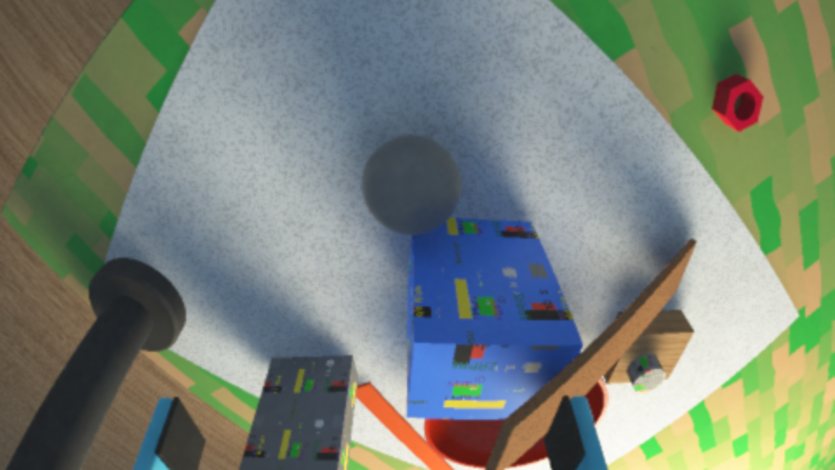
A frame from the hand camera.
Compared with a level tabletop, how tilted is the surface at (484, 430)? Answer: about 42 degrees
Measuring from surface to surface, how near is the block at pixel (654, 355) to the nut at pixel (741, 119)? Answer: about 0.165 m
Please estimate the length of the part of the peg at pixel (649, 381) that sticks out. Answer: about 0.018 m
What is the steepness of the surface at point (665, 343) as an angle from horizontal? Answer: about 0 degrees
